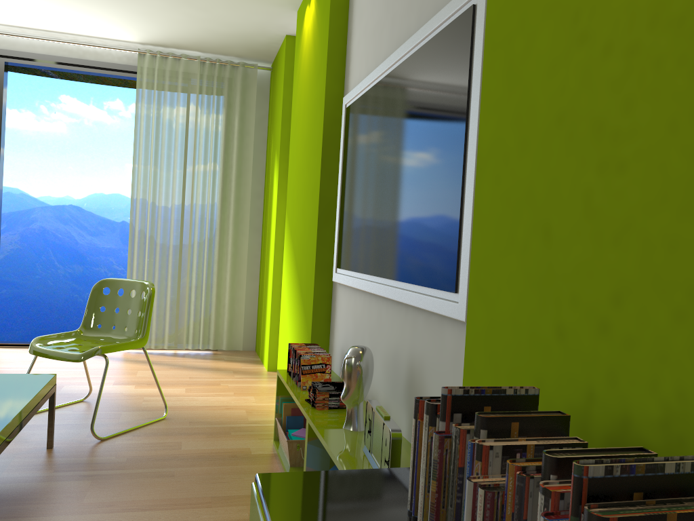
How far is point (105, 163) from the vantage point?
10977 millimetres

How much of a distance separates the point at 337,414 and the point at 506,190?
1312 mm

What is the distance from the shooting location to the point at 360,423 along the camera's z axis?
212 cm

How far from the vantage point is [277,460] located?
111 inches

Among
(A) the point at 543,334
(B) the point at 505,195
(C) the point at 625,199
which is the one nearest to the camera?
(C) the point at 625,199

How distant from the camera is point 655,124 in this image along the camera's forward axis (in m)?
0.88

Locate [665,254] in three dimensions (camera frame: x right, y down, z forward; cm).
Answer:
(45, -1, 85)

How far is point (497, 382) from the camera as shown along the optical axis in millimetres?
1281

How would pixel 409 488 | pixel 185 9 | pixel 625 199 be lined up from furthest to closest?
pixel 185 9 > pixel 409 488 > pixel 625 199

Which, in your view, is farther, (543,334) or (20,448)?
(20,448)

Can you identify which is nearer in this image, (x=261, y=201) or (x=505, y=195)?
(x=505, y=195)

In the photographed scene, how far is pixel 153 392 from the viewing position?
3.91 metres

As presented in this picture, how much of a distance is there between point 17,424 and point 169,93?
3.65m

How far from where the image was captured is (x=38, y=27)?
485 centimetres

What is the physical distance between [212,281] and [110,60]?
2.09 m

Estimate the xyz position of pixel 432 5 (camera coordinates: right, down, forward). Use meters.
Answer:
(0.29, -0.86, 2.03)

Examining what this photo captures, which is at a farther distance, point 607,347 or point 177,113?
point 177,113

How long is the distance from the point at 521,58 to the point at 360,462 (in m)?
1.21

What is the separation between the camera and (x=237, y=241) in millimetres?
5397

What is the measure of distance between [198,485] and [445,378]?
4.24 ft

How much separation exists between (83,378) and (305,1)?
2955mm

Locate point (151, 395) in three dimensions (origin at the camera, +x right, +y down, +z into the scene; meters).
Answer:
(-1.25, 0.86, 3.84)

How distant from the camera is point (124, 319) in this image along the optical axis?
3.43 m
